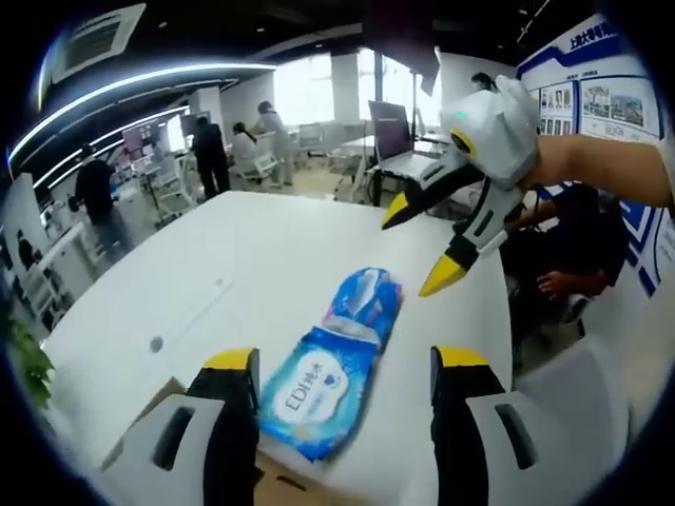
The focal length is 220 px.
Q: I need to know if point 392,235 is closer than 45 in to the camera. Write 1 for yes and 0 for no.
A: 1
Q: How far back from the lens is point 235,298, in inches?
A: ~16.1 in
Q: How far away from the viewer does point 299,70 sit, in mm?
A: ~3825 mm
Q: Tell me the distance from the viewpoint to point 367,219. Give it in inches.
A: ~25.9 in
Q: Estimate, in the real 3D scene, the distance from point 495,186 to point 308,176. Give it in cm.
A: ~385.0 cm
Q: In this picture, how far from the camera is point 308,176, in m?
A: ~3.712 m
